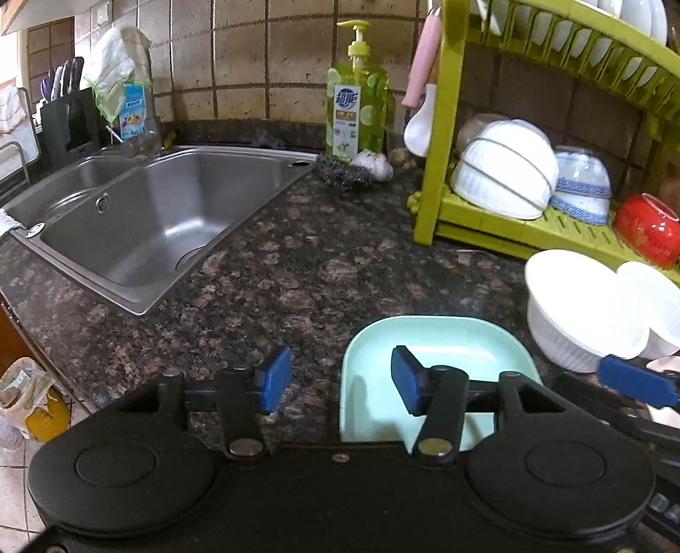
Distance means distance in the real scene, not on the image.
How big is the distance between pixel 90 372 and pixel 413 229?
379 mm

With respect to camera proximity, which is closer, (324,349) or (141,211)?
(324,349)

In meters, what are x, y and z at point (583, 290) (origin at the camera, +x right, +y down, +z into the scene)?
(0.235, 0.014, 0.244)

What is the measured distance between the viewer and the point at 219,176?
667 mm

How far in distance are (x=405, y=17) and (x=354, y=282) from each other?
49.7cm

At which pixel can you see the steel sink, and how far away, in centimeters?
(166, 212), 68.8 centimeters

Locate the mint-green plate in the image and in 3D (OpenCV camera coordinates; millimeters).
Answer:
[442, 341], at (75, 48, 225)

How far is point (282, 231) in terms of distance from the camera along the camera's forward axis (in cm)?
37.4

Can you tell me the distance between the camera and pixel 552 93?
412 mm

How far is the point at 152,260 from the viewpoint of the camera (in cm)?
64.6

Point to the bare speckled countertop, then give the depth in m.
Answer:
[270, 272], 0.312 m

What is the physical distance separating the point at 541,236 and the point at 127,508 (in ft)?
1.255

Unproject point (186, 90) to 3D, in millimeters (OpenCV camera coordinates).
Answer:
(-396, -480, 657)

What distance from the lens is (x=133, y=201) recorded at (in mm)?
602

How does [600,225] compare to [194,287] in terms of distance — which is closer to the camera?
[194,287]

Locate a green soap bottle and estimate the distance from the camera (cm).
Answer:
(359, 96), 46.6 cm

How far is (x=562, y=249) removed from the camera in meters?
0.300

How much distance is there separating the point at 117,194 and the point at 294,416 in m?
0.640

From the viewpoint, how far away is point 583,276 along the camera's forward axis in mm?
244

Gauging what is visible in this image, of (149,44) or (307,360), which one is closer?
(307,360)

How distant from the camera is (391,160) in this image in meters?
0.549
